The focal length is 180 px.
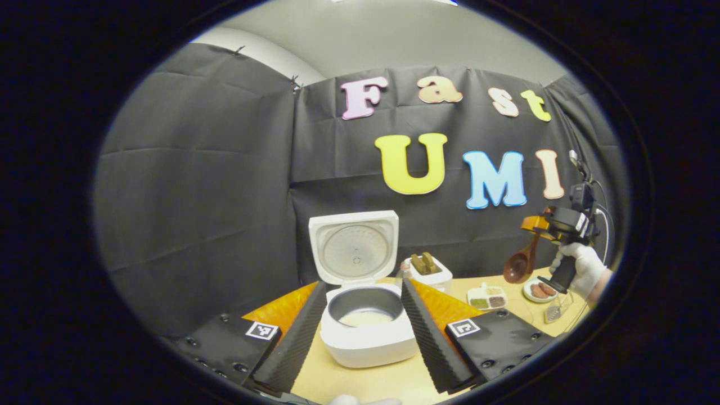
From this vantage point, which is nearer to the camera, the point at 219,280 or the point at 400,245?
the point at 219,280

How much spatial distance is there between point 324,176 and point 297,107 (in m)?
0.622

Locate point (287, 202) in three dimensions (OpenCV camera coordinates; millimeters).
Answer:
(-426, -18, 986)

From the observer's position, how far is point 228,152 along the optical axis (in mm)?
611

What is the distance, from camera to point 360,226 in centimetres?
48.8

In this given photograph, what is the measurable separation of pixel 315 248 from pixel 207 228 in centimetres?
47.5

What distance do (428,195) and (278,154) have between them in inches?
33.60

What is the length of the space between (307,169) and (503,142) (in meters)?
1.091

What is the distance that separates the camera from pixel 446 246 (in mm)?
788

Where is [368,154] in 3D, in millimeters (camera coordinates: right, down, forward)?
(40, -294, 886)

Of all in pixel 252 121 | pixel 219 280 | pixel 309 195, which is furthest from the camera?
pixel 309 195

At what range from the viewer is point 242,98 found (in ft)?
2.039

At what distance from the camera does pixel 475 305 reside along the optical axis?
445 mm

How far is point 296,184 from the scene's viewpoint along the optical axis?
3.357 ft

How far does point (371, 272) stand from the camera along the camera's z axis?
0.548 m

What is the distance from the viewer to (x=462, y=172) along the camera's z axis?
0.740 m

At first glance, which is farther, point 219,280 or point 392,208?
point 392,208

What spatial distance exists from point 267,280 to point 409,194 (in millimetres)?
876

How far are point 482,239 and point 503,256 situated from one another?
0.185 m

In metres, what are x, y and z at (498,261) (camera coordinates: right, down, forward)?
(0.724, 0.336, 0.692)

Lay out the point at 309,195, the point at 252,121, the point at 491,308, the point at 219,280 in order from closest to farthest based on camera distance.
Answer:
the point at 491,308
the point at 219,280
the point at 252,121
the point at 309,195

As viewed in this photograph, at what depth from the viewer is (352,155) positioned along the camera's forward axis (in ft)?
2.988

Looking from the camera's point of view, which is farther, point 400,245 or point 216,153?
point 400,245
